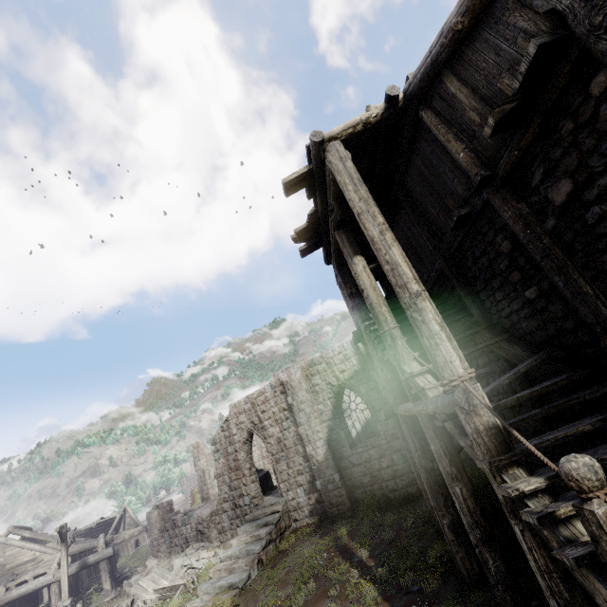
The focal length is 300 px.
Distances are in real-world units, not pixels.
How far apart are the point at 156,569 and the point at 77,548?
9.23 m

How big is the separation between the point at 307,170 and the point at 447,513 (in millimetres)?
8814

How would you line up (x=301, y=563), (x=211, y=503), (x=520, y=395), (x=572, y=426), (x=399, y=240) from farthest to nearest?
1. (x=211, y=503)
2. (x=301, y=563)
3. (x=399, y=240)
4. (x=520, y=395)
5. (x=572, y=426)

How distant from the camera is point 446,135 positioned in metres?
5.71

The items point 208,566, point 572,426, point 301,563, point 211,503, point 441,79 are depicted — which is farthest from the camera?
point 211,503

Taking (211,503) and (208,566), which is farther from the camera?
(211,503)

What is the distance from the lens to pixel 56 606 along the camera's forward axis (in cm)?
1712

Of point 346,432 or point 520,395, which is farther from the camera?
point 346,432

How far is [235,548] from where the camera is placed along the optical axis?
1442 centimetres

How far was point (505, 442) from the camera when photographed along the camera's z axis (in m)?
3.76

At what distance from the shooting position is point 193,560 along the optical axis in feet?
55.2

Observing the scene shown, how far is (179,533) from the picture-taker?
64.6 feet

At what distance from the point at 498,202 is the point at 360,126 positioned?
125 inches

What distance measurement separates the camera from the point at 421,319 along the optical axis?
14.7 ft

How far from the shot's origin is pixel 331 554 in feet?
38.9

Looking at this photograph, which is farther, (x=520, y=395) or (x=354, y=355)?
(x=354, y=355)

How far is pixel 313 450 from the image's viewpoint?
15.6 m

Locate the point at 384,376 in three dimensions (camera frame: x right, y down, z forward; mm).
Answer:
(2321, 2077, 8688)

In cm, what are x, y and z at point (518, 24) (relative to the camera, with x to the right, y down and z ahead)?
(269, -350, 380)

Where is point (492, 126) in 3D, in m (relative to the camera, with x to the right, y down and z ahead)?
(2.45, -2.29, 3.94)

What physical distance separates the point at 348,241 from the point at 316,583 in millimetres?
11684

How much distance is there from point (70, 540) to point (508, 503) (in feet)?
111

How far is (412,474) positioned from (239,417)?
10.4m
